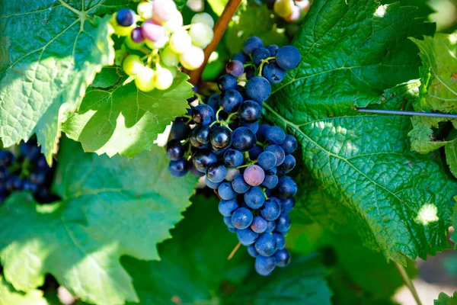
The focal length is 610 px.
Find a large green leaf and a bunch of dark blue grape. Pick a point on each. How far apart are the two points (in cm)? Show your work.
Large green leaf: pixel (126, 117), depth ≈ 39.2 cm
Bunch of dark blue grape: pixel (244, 151), depth ≈ 39.1 cm
Difference across the image ≈ 7.8 cm
Depth difference = 39.2 - 39.1 = 0.1 cm
Straight-line distance = √(difference across the image² + depth difference²) = √(7.8² + 0.1²) = 7.8 cm
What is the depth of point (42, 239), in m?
0.483
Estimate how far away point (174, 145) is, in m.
0.413
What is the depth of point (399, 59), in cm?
41.3
